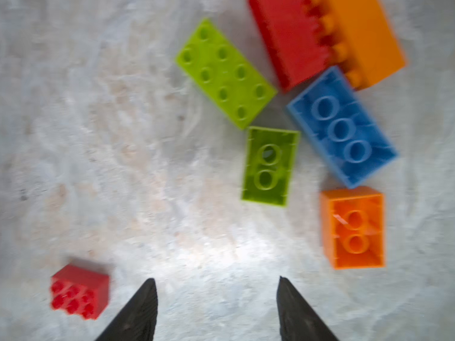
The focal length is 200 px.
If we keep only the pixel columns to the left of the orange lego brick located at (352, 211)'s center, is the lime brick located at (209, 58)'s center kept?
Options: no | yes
yes
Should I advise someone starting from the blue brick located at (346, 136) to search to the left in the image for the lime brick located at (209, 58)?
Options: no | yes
yes
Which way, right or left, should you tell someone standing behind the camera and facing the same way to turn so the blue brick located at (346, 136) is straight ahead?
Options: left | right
right
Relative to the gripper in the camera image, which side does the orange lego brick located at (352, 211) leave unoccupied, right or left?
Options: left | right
left
